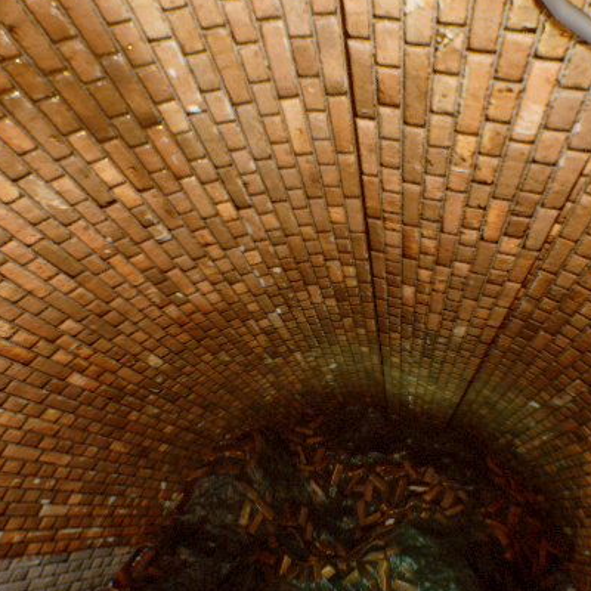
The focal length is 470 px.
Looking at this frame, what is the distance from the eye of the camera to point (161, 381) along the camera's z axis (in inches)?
149

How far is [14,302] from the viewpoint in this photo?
242 cm

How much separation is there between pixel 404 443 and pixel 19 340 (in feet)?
16.3

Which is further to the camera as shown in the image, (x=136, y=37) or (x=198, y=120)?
(x=198, y=120)

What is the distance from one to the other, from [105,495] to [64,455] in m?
0.82

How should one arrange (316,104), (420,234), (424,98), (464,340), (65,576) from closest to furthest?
1. (424,98)
2. (316,104)
3. (420,234)
4. (464,340)
5. (65,576)

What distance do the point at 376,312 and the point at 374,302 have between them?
0.19 meters

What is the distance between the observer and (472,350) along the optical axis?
3.38 metres

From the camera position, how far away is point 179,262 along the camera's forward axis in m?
2.79

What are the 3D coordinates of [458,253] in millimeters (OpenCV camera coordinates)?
(814, -200, 2318)

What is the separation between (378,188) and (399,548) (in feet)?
14.3

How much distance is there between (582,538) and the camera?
4326 millimetres

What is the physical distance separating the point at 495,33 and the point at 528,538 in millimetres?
5633

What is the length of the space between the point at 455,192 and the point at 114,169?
1.44m

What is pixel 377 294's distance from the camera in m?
3.10

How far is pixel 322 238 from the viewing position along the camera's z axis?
2.78m

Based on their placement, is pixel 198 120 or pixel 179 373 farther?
pixel 179 373

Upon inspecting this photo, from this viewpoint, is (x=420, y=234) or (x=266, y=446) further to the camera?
(x=266, y=446)

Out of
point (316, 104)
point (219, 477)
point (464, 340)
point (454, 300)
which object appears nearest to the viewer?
point (316, 104)

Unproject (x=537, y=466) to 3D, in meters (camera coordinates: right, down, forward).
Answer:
(2.59, 1.83, 4.76)

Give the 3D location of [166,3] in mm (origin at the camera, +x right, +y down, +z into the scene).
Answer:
(-394, -898, 1584)

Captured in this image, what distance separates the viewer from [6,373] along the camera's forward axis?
2659mm

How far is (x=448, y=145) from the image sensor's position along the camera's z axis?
173 cm
